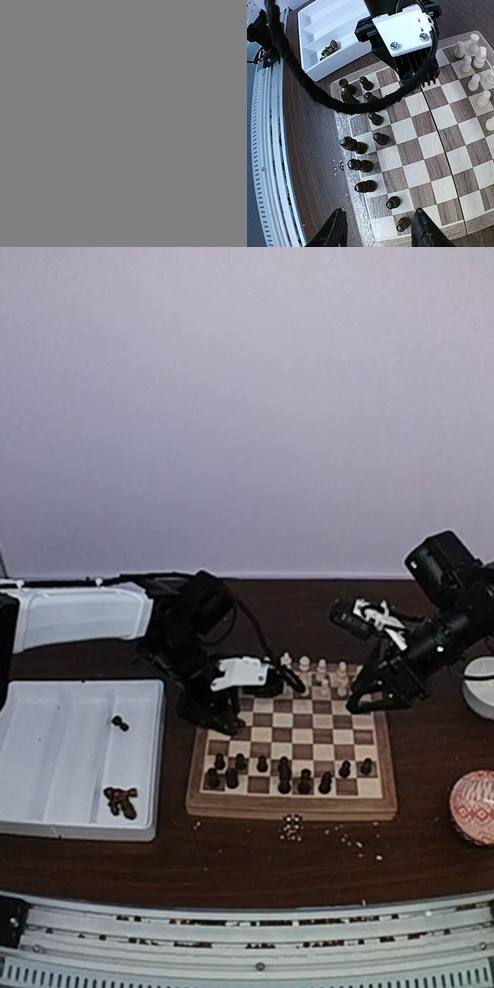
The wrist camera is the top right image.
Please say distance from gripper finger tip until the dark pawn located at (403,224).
12 cm in a straight line.

